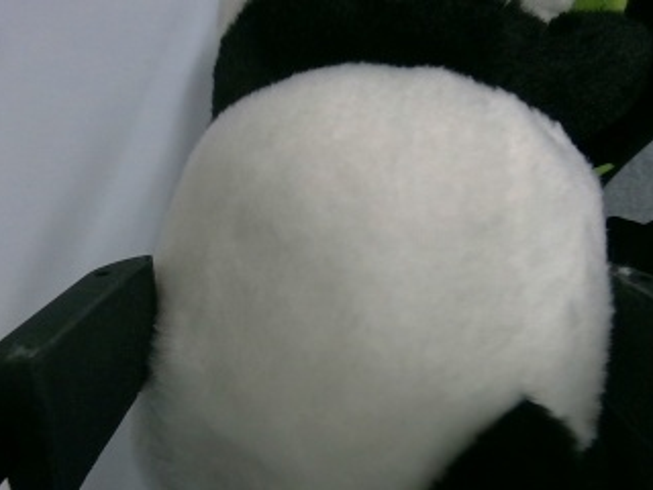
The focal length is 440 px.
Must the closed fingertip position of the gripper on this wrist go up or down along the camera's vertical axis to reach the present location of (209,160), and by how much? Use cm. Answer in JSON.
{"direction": "up", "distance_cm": 2.4}

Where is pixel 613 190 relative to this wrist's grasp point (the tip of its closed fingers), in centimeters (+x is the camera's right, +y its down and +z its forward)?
(78.3, -15.7, 110.8)

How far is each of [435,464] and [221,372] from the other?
0.128 feet

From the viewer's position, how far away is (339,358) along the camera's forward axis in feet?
0.23

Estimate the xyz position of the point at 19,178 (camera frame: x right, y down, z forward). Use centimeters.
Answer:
(-13.6, -2.9, 19.4)

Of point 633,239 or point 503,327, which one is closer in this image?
point 503,327

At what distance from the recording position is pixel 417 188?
0.238 feet

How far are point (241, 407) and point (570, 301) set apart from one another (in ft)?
0.19

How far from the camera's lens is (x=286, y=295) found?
74mm

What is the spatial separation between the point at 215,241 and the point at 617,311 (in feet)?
0.24

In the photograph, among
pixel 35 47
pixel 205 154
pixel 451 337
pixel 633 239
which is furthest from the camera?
pixel 633 239

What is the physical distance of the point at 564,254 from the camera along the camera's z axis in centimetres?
7.2

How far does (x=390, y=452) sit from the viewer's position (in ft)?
0.22

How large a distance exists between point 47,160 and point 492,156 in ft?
0.66

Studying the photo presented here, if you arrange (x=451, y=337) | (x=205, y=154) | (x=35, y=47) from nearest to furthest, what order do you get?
(x=451, y=337), (x=205, y=154), (x=35, y=47)

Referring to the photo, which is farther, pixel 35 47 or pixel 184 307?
pixel 35 47

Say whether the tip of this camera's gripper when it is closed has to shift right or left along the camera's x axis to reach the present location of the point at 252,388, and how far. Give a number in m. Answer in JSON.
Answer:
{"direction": "left", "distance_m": 0.021}

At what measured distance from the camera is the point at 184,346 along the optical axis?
8.5cm

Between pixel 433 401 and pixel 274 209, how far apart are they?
40 mm

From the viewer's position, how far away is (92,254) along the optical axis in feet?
0.61

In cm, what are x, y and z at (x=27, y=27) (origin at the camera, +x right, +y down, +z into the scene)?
(-15.5, -11.3, 22.6)

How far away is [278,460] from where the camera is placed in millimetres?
72

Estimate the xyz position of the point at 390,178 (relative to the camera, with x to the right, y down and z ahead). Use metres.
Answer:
(0.011, -0.011, 0.073)

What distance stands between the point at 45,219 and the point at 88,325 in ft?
0.49

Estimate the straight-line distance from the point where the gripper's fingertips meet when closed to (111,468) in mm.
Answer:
121

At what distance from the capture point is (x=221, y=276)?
0.08 metres

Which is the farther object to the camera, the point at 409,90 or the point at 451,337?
the point at 409,90
